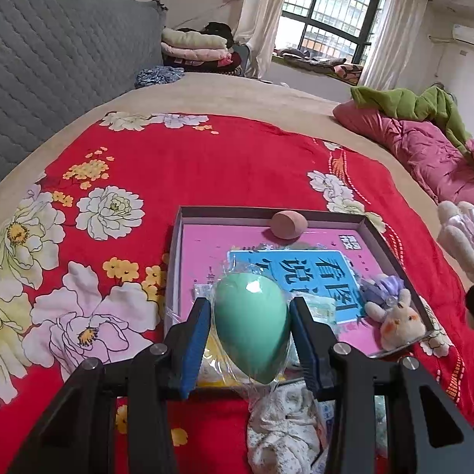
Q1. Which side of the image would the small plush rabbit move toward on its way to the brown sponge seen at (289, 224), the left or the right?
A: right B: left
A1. B

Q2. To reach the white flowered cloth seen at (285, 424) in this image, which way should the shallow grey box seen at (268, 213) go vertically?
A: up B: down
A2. B

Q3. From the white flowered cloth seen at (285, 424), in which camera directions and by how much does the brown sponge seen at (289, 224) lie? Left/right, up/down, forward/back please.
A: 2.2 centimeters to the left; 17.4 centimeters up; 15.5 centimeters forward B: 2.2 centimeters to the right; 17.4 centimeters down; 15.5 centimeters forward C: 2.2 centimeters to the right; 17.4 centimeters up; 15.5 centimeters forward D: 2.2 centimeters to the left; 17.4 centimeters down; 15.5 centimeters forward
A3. C

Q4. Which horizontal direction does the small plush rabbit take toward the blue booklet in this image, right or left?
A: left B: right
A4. A

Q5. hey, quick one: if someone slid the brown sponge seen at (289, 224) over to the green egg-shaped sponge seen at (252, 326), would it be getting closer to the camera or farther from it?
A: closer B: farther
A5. A

